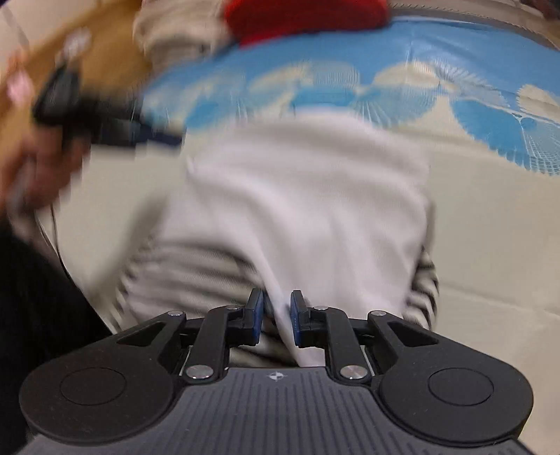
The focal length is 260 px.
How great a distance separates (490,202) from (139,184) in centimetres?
58.2

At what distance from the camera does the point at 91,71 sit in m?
0.840

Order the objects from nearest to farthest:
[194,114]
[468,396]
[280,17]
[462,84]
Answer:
[468,396] < [462,84] < [194,114] < [280,17]

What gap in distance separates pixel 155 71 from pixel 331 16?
0.943m

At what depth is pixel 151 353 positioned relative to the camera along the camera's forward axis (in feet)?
0.198

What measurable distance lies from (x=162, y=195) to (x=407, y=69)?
547 millimetres

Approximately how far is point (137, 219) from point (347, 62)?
563mm

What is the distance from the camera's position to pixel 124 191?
1.590 ft

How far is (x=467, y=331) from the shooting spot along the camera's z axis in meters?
0.167

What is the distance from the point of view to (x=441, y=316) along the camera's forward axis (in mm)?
184

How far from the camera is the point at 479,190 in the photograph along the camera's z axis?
23.2 centimetres

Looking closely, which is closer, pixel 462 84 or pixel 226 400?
pixel 226 400

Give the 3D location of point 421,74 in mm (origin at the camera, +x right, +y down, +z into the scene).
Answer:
(283, -322, 396)

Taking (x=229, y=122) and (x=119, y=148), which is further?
(x=229, y=122)

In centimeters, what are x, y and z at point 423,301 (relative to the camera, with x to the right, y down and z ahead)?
(10.2, 4.8, 16.2)

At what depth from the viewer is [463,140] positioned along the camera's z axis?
0.279 meters

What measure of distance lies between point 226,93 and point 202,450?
2.277 feet

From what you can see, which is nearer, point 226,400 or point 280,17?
point 226,400

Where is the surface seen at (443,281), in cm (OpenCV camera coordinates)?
(14.7, 4.3, 20.0)

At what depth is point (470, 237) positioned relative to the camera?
0.691ft

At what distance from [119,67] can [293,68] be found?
1.051 metres

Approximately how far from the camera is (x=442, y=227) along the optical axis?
228 mm

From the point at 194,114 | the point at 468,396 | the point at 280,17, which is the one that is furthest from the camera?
the point at 280,17
